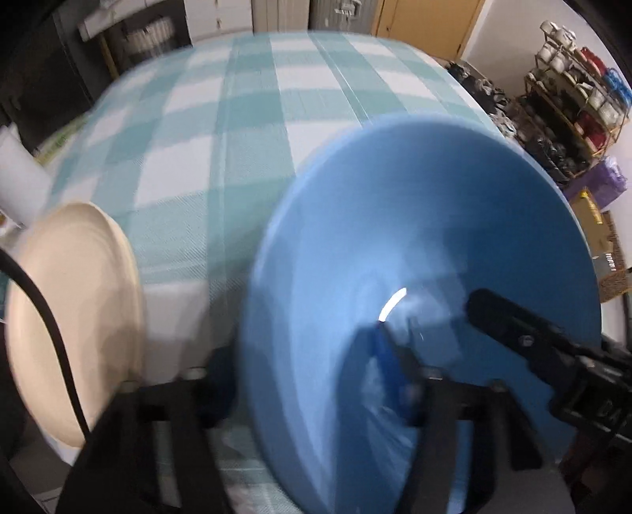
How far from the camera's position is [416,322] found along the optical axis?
0.135m

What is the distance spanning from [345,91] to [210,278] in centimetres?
26.5

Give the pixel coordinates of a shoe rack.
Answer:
(573, 99)

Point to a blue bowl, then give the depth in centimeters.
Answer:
(418,257), 13.4 centimeters

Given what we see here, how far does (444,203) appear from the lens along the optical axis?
117 millimetres

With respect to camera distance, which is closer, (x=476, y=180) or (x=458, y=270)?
(x=476, y=180)

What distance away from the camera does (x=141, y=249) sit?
15.9 centimetres

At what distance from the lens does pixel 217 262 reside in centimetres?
16.1

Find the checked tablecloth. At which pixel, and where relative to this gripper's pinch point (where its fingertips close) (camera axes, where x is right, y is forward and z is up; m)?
[244,118], offset (-0.072, 0.085, 0.186)

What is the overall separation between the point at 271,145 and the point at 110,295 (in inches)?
7.34

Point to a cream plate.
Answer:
(74,316)

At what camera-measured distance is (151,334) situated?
0.139 m

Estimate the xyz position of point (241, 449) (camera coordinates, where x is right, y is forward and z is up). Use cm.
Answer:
(-4.7, 11.9, -12.2)

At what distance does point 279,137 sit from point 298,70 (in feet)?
0.526

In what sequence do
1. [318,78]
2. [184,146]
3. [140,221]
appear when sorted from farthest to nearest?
[318,78]
[184,146]
[140,221]

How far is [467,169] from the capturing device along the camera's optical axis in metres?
0.098

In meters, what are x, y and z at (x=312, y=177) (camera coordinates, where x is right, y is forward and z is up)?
(0.000, 0.068, 0.025)

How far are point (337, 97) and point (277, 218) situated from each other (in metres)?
0.259

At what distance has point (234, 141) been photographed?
7.95 inches

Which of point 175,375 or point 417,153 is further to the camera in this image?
point 175,375

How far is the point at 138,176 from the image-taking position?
18.4cm
